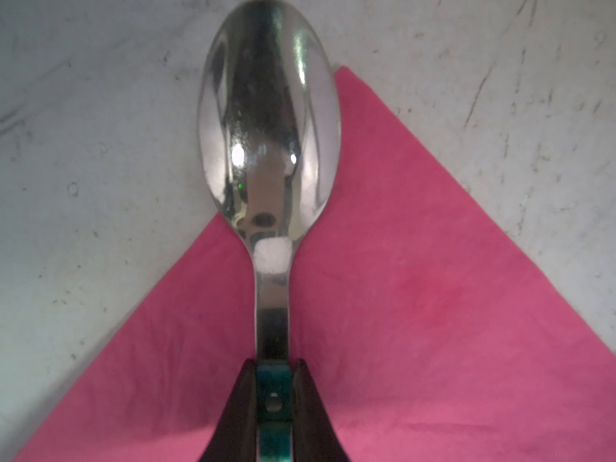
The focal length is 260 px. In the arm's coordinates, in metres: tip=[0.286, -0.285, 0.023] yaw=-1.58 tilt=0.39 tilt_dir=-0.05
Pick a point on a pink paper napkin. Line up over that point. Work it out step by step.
Pink paper napkin: pixel (433, 320)
Spot straight below the gripper: (273, 377)
Error right in the picture ≈ 0.059 m
Error up in the picture ≈ 0.020 m
Picture right, in the arm's axes = (cos(yaw), sin(yaw)) = (cos(-1.58), sin(-1.58)) = (-0.009, -1.000)
Picture up, in the arm's axes = (-sin(yaw), cos(yaw)) = (1.000, -0.009)
Move = error right × picture right + error up × picture up = 0.059 × (-0.009, -1.000) + 0.020 × (1.000, -0.009) = (0.019, -0.059) m
New position = tip + move = (0.286, -0.285) + (0.019, -0.059) = (0.305, -0.344) m
Distance to move = √(0.019² + (-0.059)²) = 0.062 m
Lined up before moving (within 0.02 m)? 0.062 ≥ 0.02, so no
